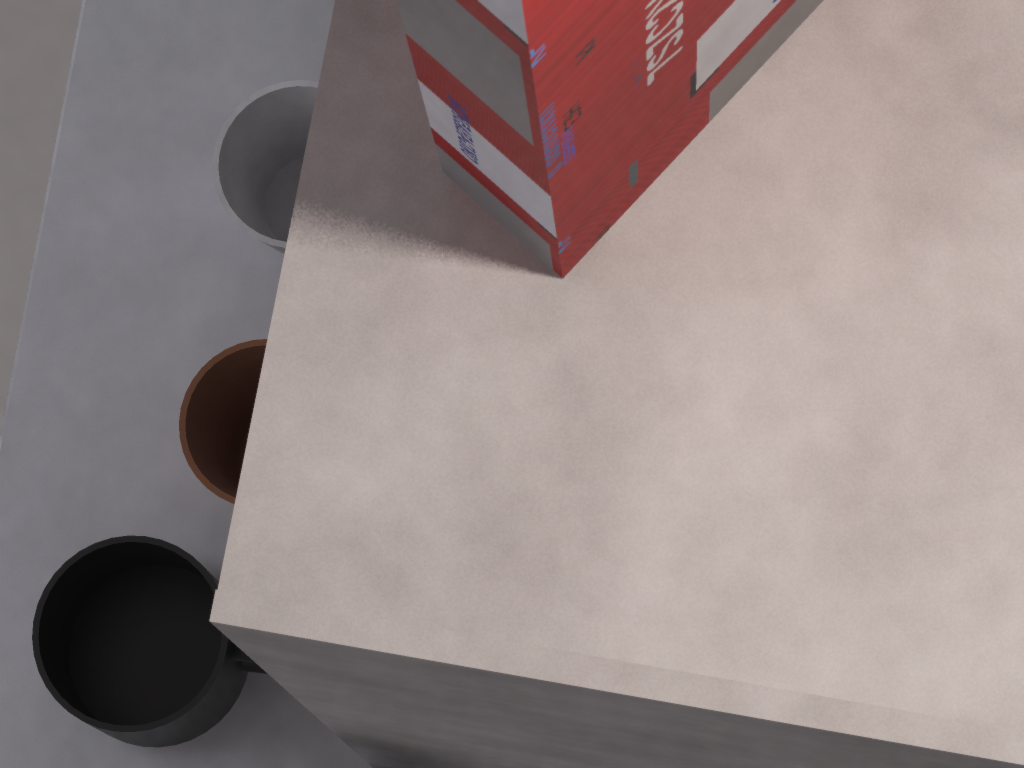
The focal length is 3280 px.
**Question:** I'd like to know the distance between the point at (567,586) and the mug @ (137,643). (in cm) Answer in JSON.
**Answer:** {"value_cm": 60.7}

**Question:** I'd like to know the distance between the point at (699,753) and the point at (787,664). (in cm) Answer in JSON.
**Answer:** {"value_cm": 16.5}

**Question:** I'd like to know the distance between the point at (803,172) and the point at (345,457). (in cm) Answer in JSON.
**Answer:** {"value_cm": 17.2}

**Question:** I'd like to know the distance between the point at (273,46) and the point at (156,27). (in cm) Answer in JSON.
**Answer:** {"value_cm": 6.1}

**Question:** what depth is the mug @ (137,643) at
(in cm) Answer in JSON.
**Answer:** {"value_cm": 159.4}

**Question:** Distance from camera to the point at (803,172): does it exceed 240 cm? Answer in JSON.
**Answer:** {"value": false}

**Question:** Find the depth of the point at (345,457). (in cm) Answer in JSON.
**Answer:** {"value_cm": 103.5}

